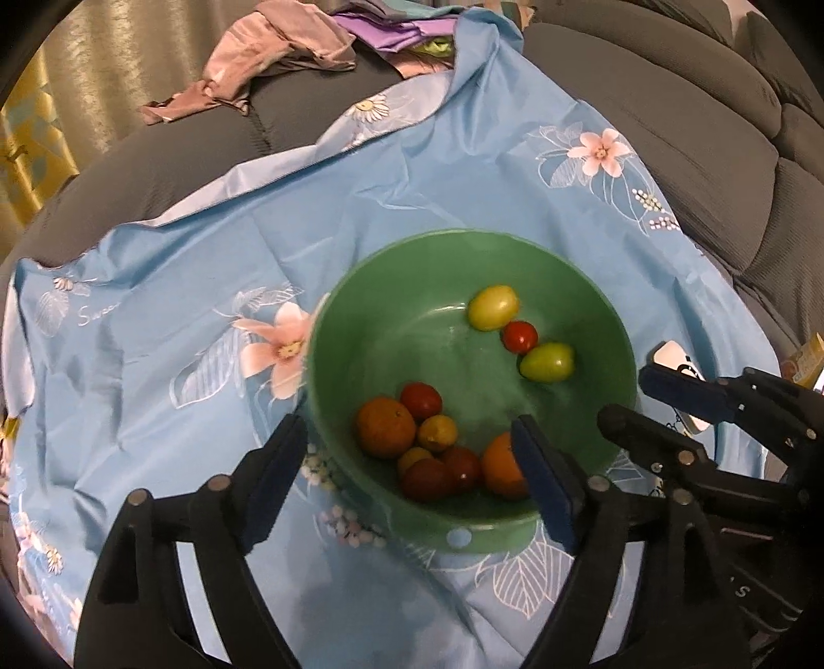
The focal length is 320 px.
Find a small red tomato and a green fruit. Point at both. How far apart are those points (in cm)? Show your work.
Small red tomato: at (520, 336), depth ~ 24.1 cm
Green fruit: at (547, 362), depth ~ 22.0 cm
Gap across the image ~ 2.4 cm
Depth gap = 24.1 - 22.0 = 2.1 cm
Total distance = sqrt(gap across the image**2 + depth gap**2) = sqrt(2.4**2 + 2.1**2) = 3.2 cm
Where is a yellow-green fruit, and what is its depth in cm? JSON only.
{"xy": [493, 307], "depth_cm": 24.4}
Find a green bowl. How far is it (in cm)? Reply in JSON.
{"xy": [593, 330], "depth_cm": 20.5}
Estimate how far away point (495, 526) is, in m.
0.121
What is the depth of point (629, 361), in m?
0.167
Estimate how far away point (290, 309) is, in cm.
28.1
